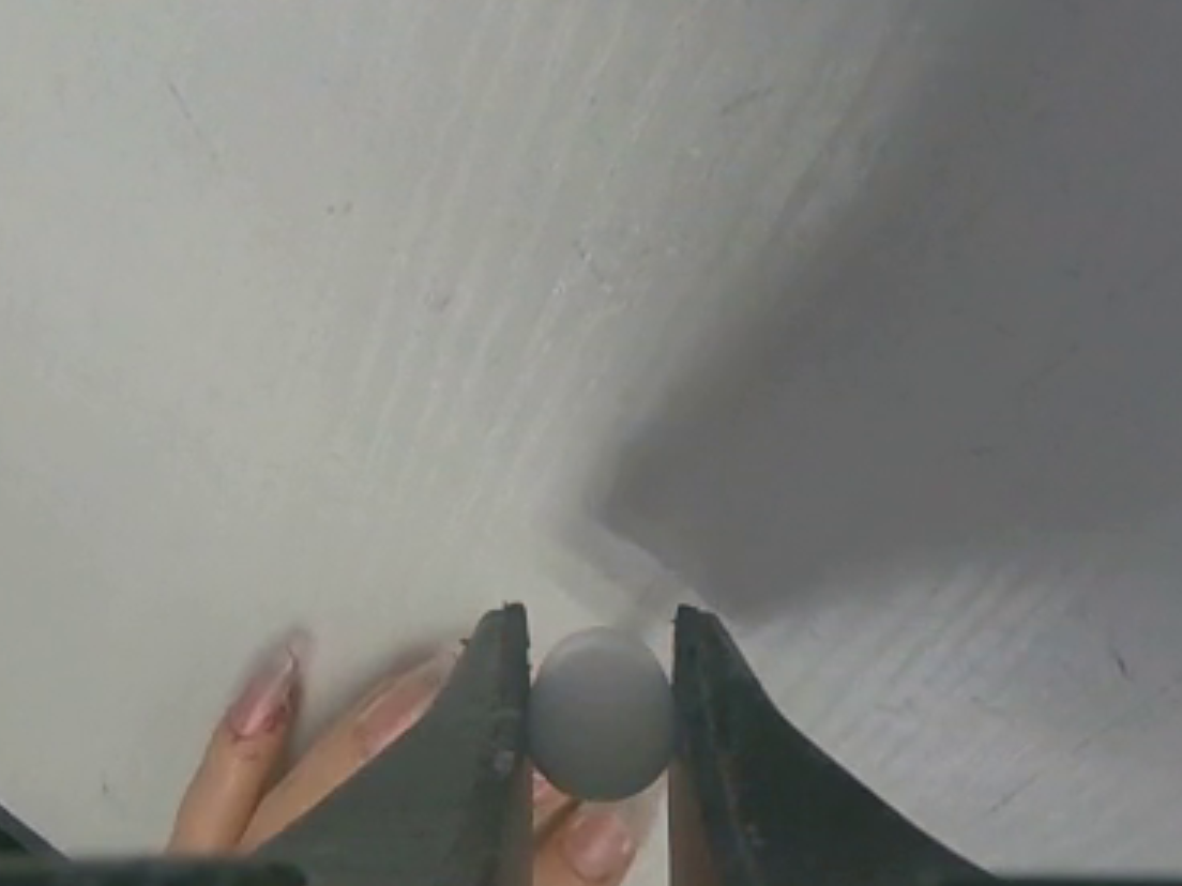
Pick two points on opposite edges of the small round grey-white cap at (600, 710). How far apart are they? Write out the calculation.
True size ≈ 1.7 cm
Opposite edges: (600, 630), (600, 800)
Size in the image = 800 - 630 = 170 px
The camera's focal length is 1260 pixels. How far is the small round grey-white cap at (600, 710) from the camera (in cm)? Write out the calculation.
Distance from the camera = focal length · true size / size in the image = 1260 · 1.7 / 170 = 12.6 cm
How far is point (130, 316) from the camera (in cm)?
17.5
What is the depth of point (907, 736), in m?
0.15
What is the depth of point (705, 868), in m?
0.08
